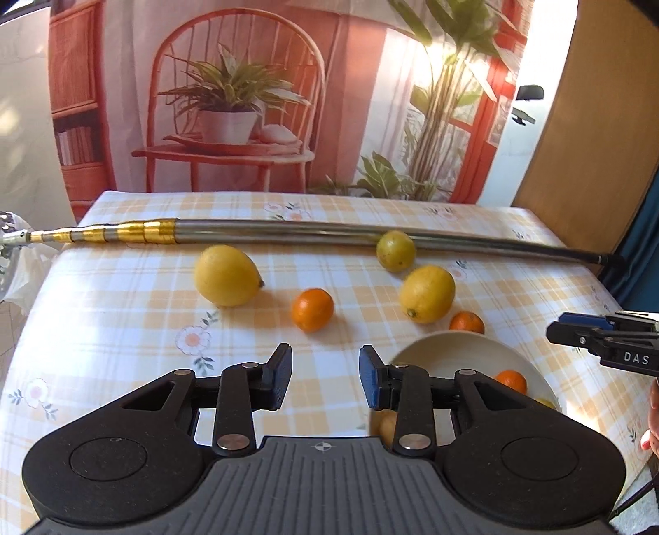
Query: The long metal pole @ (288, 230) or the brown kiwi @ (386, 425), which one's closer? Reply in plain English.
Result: The brown kiwi is the nearer one.
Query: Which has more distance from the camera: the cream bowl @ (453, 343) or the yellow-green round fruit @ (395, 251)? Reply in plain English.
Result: The yellow-green round fruit is more distant.
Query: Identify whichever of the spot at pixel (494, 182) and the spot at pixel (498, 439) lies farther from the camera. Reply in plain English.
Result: The spot at pixel (494, 182) is farther.
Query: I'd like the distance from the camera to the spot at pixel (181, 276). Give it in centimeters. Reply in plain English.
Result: Roughly 30.5 centimetres.
